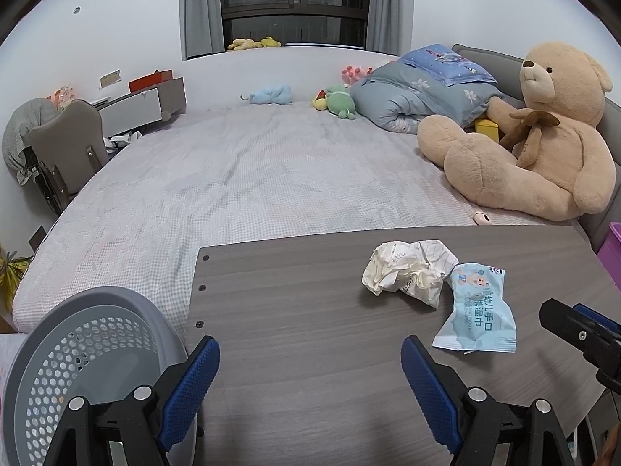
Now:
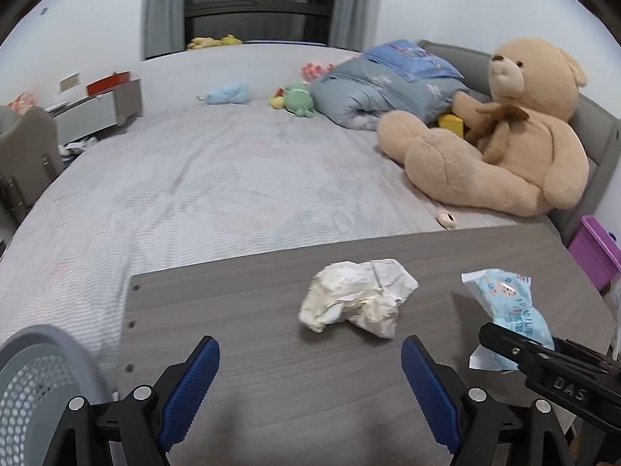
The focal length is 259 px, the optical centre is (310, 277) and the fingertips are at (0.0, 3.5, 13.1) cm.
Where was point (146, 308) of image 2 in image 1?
[215, 275]
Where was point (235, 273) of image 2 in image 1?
[297, 249]
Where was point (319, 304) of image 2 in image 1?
[377, 272]
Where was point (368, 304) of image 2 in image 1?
[417, 275]
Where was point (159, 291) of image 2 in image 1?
[227, 261]
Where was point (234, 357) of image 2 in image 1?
[297, 317]
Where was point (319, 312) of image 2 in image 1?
[377, 279]
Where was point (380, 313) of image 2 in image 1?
[427, 282]
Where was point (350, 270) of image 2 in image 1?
[403, 247]
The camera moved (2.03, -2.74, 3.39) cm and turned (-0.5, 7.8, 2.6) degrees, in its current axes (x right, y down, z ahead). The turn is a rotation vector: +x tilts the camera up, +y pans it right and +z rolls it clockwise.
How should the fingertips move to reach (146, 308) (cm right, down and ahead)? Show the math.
Match in image 1: (215, 275)
Lens distortion: too large to triangulate
Estimated depth ≈ 20.0 cm
Right of the camera ≈ -14.9 cm
Down from the camera ≈ 2.8 cm
Offset = (right, down, depth) − fingertips = (-14.9, 2.8, 20.0) − (0.0, 3.5, 13.1) = (-14.9, -0.7, 6.9) cm
Between the fingers? no
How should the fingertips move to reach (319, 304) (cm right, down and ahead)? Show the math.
Match in image 1: (377, 272)
Lens distortion: small
Corrected for the turn = (377, 272) rotated by (0.5, -7.8, -2.6) degrees = (340, 268)
Parallax in y = 268 − 304 = -36 px
Pixels from centre = 268 − 277 = -9 px
Depth = (focal length × move down − pixels from centre × move ahead) ÷ parallax = (259 × (-2.74) − (-9) × 3.39) ÷ (-36) = (-709.66 − (-30.51)) ÷ (-36) = -679.15 ÷ (-36) = 18.9 cm
Right of the camera = (x − centre x) × depth ÷ focal length = (319 − 310) × 18.9 ÷ 259 = 0.7 cm
Down from the camera = (y − centre y) × depth ÷ focal length = (304 − 277) × 18.9 ÷ 259 = 2.0 cm
Offset = (right, down, depth) − fingertips = (0.7, 2.0, 18.9) − (0.0, 3.5, 13.1) = (0.7, -1.5, 5.8) cm
Between the fingers? no
